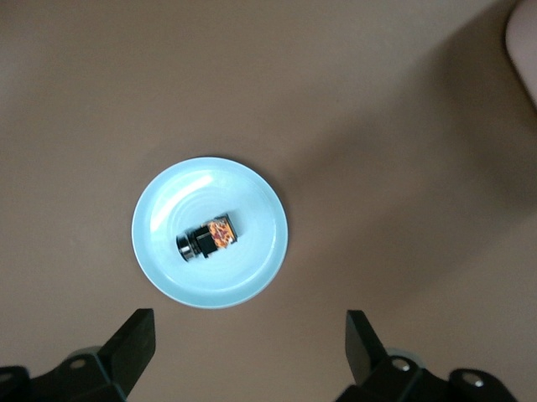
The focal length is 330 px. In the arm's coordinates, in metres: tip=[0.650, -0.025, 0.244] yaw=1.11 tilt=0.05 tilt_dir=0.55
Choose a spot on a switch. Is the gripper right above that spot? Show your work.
Switch: at (210, 238)
Going straight down, the gripper lands at: (254, 232)
Error right in the picture ≈ -0.051 m
Error up in the picture ≈ -0.001 m
Picture right, in the arm's axes = (cos(yaw), sin(yaw)) = (cos(1.11), sin(1.11)) = (0.445, 0.896)
Picture up, in the arm's axes = (-sin(yaw), cos(yaw)) = (-0.896, 0.445)
Move = error right × picture right + error up × picture up = -0.051 × (0.445, 0.896) + (-0.001) × (-0.896, 0.445) = (-0.022, -0.046) m
Goal = tip + move = (0.650, -0.025) + (-0.022, -0.046) = (0.628, -0.071) m
Length of the move = √((-0.022)² + (-0.046)²) = 0.051 m
Lined up (within 0.02 m)? 0.051 ≥ 0.02, so no
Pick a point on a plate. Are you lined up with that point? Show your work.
Plate: at (210, 280)
Going straight down, the gripper lands at: (254, 232)
Error right in the picture ≈ -0.057 m
Error up in the picture ≈ -0.062 m
Picture right, in the arm's axes = (cos(yaw), sin(yaw)) = (cos(1.11), sin(1.11)) = (0.445, 0.896)
Picture up, in the arm's axes = (-sin(yaw), cos(yaw)) = (-0.896, 0.445)
Move = error right × picture right + error up × picture up = -0.057 × (0.445, 0.896) + (-0.062) × (-0.896, 0.445) = (0.030, -0.079) m
Goal = tip + move = (0.650, -0.025) + (0.030, -0.079) = (0.680, -0.104) m
Length of the move = √(0.030² + (-0.079)²) = 0.085 m
Lined up (within 0.02 m)? 0.085 ≥ 0.02, so no
